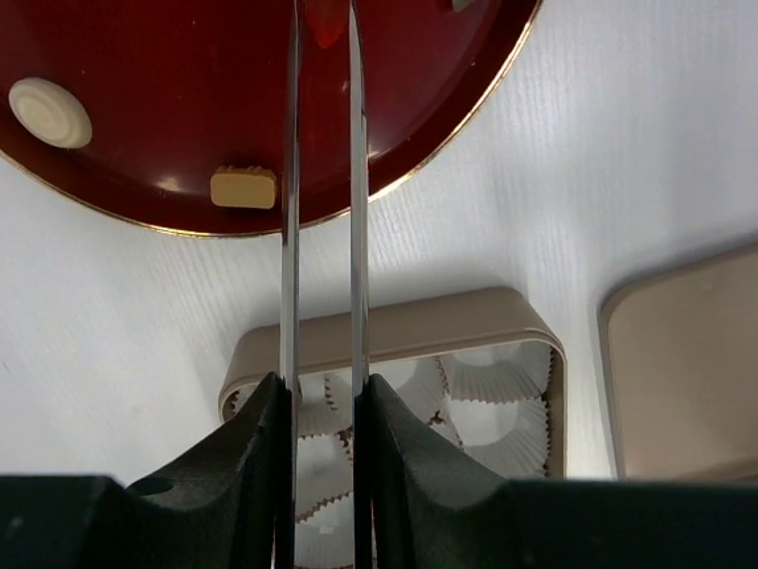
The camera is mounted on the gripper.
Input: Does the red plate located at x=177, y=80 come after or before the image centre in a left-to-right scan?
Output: before
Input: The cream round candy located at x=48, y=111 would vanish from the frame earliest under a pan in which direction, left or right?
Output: right
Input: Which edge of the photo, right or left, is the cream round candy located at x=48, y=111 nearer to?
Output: left
